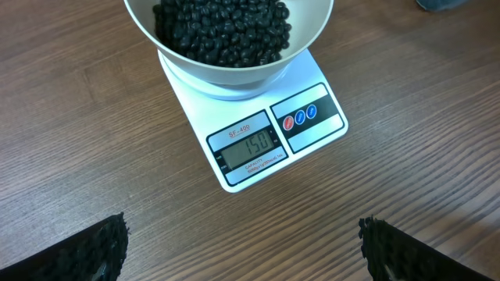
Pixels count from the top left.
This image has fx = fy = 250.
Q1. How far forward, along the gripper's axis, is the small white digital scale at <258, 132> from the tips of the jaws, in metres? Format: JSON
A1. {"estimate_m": 0.164}

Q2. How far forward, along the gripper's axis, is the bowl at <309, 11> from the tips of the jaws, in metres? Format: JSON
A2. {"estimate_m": 0.192}

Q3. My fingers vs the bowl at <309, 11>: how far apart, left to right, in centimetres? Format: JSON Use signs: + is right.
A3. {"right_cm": 5.5}

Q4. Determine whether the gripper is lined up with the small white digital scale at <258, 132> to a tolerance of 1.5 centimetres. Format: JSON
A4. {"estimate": false}

